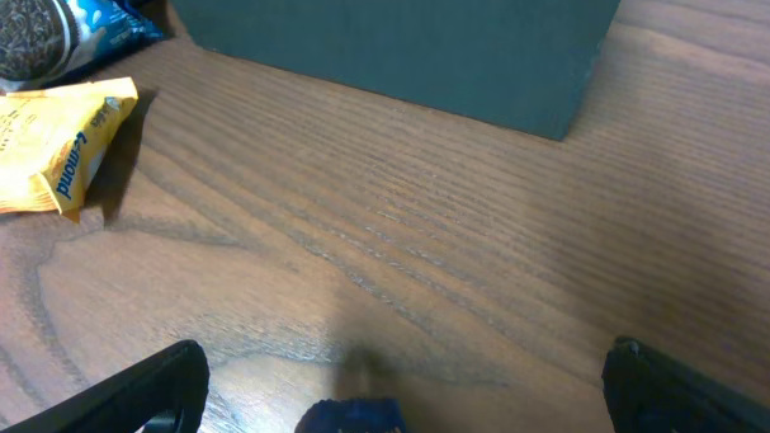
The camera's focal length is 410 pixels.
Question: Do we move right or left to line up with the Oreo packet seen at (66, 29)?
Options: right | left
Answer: left

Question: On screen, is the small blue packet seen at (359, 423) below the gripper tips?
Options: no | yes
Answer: yes

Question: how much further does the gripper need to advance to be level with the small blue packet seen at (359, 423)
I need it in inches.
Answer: 0.5 inches

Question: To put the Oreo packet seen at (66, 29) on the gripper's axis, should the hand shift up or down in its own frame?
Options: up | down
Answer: up

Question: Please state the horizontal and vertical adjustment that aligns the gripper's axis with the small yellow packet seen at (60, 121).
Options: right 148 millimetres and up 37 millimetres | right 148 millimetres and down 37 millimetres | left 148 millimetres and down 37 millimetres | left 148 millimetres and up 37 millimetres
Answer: left 148 millimetres and up 37 millimetres

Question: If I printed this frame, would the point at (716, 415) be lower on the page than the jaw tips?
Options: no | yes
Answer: yes

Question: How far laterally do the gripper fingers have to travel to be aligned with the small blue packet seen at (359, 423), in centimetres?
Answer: Left 1.2 centimetres

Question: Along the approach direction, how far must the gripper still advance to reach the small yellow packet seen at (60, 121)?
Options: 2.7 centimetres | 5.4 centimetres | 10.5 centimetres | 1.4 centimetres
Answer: 10.5 centimetres

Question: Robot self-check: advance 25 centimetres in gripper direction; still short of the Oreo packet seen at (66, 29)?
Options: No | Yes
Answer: No

